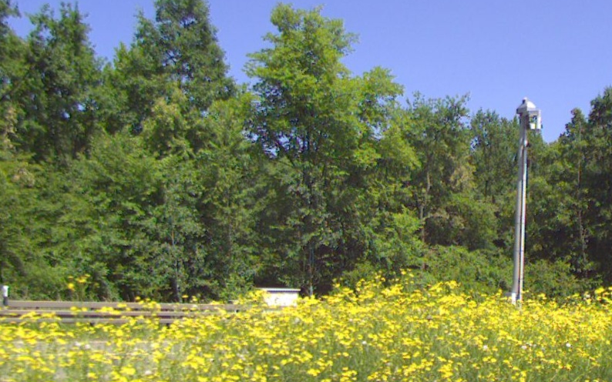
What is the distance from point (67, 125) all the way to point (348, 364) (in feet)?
136

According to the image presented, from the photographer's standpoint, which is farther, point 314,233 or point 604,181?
point 604,181

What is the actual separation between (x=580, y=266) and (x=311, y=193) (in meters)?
15.4

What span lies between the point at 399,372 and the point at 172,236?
30.7m

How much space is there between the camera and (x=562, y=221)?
131 feet

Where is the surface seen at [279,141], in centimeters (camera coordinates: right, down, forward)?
(-117, -214, 3628)

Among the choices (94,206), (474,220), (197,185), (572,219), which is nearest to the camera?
(197,185)

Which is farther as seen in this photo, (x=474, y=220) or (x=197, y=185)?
(x=474, y=220)

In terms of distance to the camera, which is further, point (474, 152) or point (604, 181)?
point (474, 152)

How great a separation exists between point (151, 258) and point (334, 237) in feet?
28.1

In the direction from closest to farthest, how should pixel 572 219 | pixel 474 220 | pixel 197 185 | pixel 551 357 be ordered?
pixel 551 357
pixel 197 185
pixel 572 219
pixel 474 220

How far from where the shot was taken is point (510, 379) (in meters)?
3.06

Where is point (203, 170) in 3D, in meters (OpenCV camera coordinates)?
(-4.06, -0.73, 31.68)

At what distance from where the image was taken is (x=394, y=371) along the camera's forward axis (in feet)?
9.44

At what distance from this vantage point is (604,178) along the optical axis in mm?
42000

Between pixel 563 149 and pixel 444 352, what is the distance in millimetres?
39048

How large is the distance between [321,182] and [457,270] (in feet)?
25.9

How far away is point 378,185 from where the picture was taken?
1428 inches

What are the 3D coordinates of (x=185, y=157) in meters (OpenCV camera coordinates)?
(-5.38, -1.38, 35.68)

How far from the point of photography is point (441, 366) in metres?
3.09

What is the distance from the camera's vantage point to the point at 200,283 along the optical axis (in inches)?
1298

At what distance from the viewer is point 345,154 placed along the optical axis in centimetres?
3458

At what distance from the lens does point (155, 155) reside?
35.4 meters
